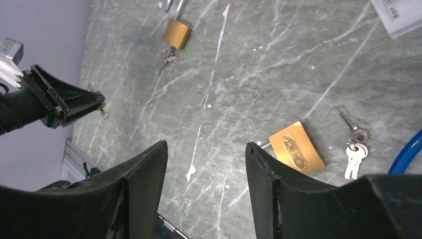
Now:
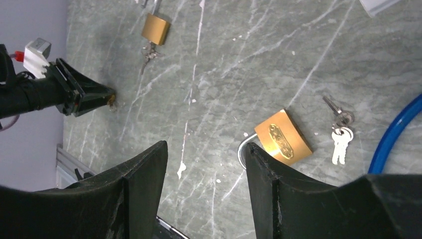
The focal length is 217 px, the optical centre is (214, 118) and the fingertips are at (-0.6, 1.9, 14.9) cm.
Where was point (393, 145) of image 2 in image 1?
[407, 166]
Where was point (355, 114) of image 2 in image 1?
[371, 132]
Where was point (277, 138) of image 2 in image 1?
[291, 149]
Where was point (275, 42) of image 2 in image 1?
[295, 55]
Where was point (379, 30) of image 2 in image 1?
[401, 52]
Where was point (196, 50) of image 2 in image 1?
[216, 57]
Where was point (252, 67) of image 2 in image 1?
[270, 78]
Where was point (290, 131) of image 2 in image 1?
[304, 143]
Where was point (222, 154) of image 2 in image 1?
[233, 160]
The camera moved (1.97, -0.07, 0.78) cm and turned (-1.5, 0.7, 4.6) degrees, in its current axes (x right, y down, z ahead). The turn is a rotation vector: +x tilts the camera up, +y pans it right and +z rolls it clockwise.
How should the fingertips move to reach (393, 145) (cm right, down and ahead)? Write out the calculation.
Same point in image 1: (407, 166)
Lens distortion: small, but the point shifts too little to triangulate reliably
Depth: about 23.0 cm
Right of the camera: about 19.2 cm
Down from the camera: about 2.9 cm
Offset = (right, down, depth) - fingertips = (19.2, 2.9, 23.0) - (-0.6, 1.9, 14.9) = (19.8, 1.0, 8.1) cm
If I closed now, would that point be between the fingertips? no
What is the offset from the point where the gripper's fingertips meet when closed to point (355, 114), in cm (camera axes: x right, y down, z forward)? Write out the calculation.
Same point in image 1: (371, 132)
Lens distortion: small
Without the rotation = (371, 132) rotated by (1.5, -0.7, -4.6) degrees = (367, 114)
Parallax in x = 367 - 355 = 12 px
Pixels from centre = 367 - 214 = 153 px
Depth = (focal length * move right - pixels from centre * move ahead) / parallax = (217 * 1.97 - 153 * 0.78) / 12 = (427.49 - 119.34) / 12 = 308.15 / 12 = 25.7 cm
Right of the camera: about 16.9 cm
Down from the camera: about -0.5 cm
Offset = (right, down, depth) - fingertips = (16.9, -0.5, 25.7) - (-0.6, 1.9, 14.9) = (17.5, -2.4, 10.8) cm
If I closed now, would that point be between the fingertips? no
